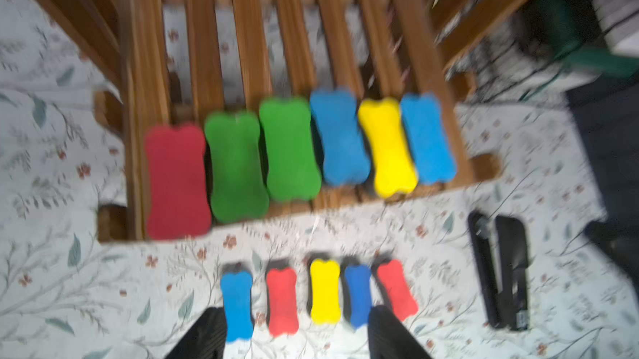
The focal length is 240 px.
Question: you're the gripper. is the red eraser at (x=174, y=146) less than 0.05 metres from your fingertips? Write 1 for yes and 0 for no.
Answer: 0

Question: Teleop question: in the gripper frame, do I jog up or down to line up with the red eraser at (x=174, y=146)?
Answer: up

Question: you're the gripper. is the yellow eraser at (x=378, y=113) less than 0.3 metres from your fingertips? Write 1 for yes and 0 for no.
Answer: 1

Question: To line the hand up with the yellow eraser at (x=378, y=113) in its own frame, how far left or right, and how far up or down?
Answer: right: 0.066 metres / up: 0.047 metres

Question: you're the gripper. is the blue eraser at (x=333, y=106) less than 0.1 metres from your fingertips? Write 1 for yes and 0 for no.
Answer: 0

